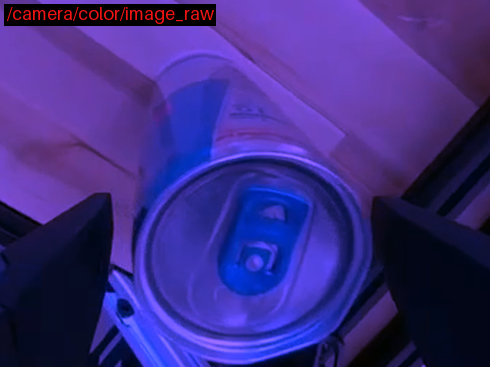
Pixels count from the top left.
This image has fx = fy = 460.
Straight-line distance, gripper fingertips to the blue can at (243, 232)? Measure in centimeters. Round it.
1 centimetre.
